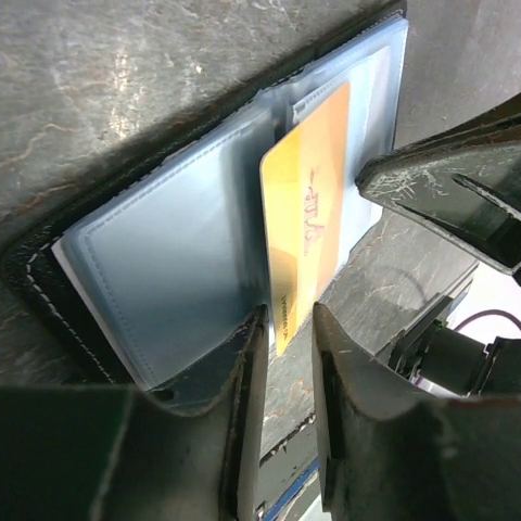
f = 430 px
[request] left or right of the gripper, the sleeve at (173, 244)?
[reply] Confirmed: left.
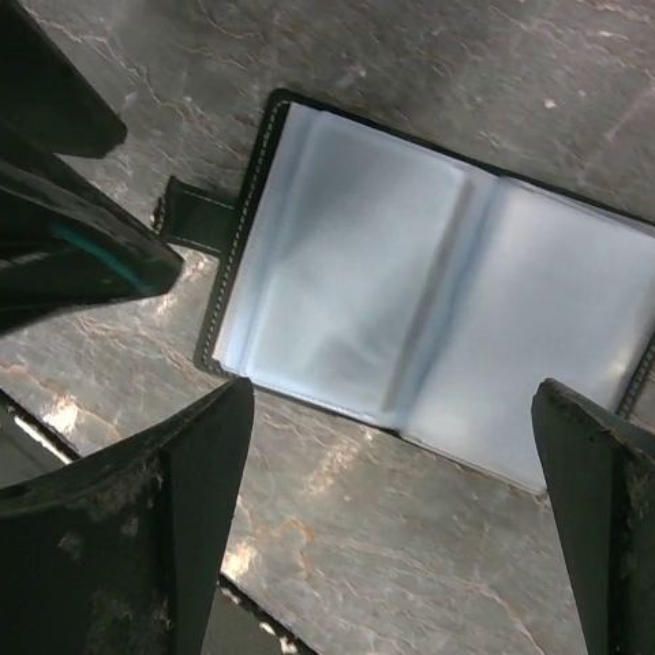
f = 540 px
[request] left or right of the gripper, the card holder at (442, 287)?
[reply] Confirmed: right.
